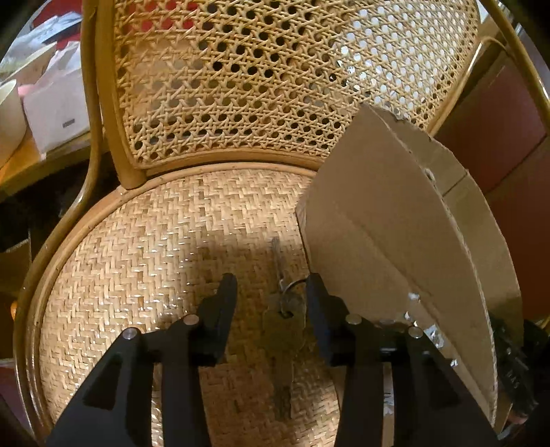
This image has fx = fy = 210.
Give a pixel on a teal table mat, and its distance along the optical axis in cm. Not visible
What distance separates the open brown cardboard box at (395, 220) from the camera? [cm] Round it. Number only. 9
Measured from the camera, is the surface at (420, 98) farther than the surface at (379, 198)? Yes
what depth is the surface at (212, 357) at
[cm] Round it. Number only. 7
